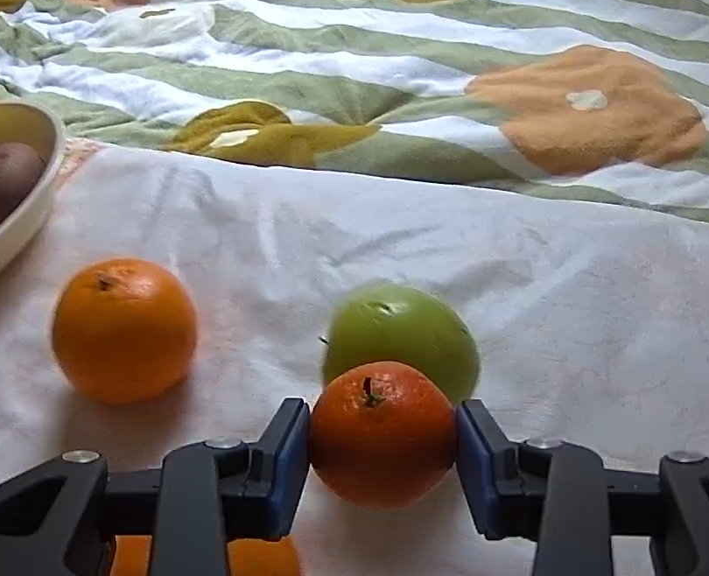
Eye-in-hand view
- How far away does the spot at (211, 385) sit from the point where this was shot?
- 25.6 cm.
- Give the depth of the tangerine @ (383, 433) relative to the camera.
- 13.3 cm.
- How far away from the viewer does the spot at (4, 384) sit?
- 26.1 cm.
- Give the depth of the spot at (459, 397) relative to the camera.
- 21.4 cm.
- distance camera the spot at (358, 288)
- 28.6 cm.
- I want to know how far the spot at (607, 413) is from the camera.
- 23.1 cm.
